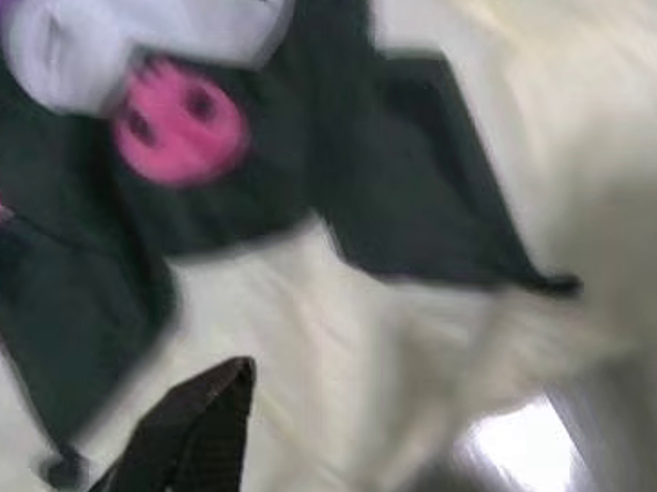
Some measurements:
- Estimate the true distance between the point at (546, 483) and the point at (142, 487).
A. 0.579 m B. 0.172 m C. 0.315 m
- A. 0.579 m
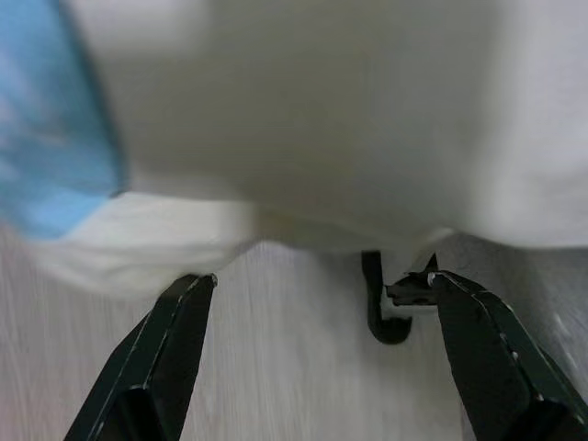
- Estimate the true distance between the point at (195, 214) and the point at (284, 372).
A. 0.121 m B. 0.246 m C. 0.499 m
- C. 0.499 m
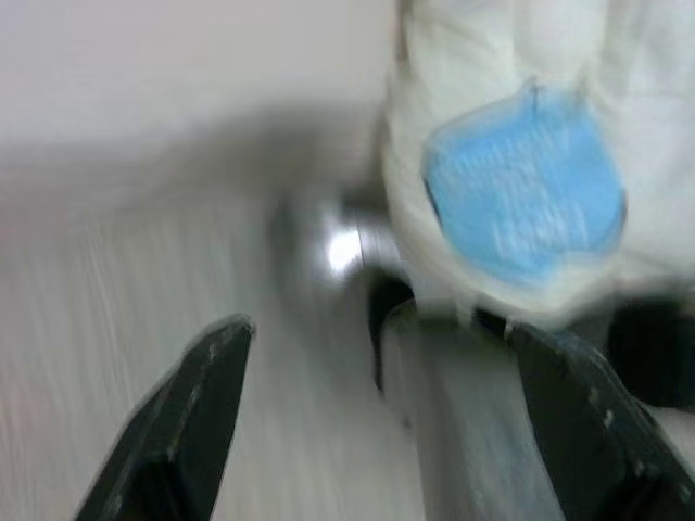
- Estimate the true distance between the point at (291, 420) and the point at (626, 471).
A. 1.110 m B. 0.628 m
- B. 0.628 m
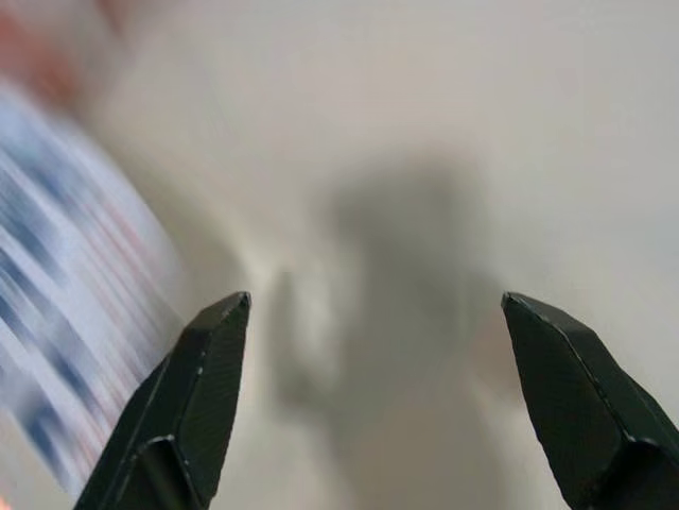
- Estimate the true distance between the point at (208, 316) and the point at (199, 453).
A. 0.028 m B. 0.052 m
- A. 0.028 m
